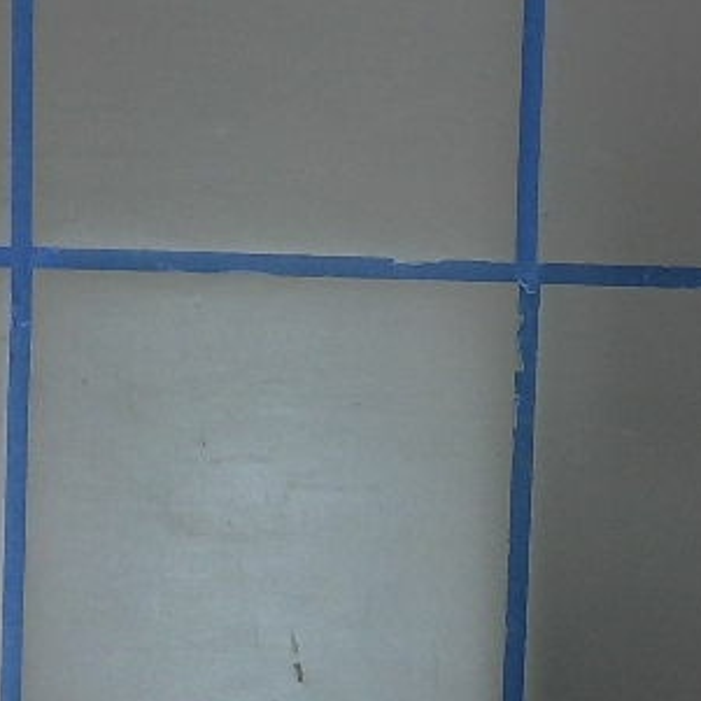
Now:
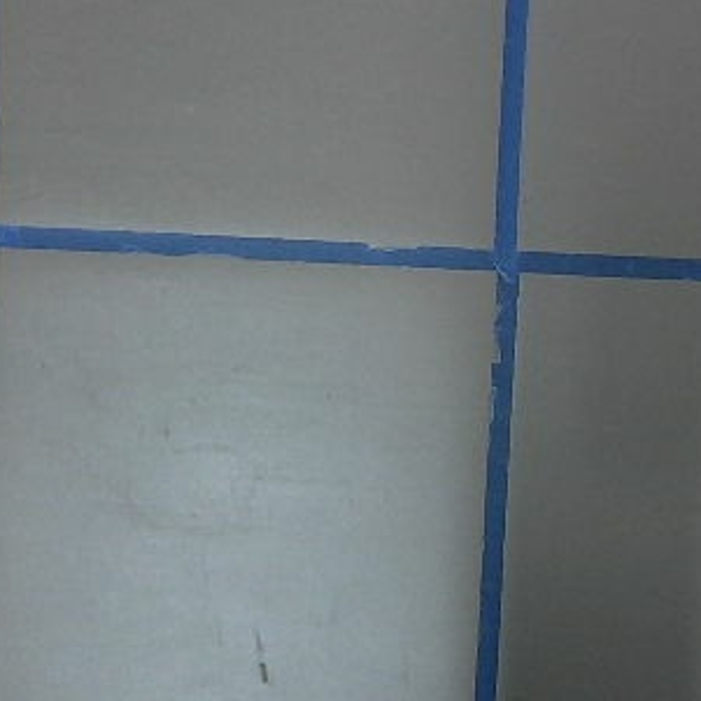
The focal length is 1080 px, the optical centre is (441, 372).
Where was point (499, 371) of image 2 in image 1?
[522, 379]
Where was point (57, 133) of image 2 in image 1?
[94, 158]
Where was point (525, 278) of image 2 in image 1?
[545, 289]
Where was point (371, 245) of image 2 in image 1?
[396, 260]
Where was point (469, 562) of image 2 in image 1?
[495, 564]
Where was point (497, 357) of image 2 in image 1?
[520, 365]
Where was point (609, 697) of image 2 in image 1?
[633, 693]
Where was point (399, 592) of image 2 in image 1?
[428, 594]
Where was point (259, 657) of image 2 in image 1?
[294, 658]
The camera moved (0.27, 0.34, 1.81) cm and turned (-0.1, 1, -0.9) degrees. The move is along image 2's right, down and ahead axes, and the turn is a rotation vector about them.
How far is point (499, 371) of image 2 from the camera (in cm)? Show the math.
Same point in image 1: (522, 379)
Lens distortion: small
With the camera's turn undone = (522, 379) rotated by (0.1, -1, 0.9) degrees = (503, 378)
Shift in y = 378 - 371 = 7 px, too small to triangulate
Depth by eye ≈ 49.3 cm
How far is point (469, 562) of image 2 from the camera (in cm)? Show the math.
Same point in image 1: (495, 564)
Lens distortion: small
With the camera's turn undone = (495, 564) rotated by (0.1, -1, 0.9) degrees = (473, 563)
Shift in x = 473 - 469 = 4 px, too small to triangulate
Depth by eye ≈ 49.7 cm
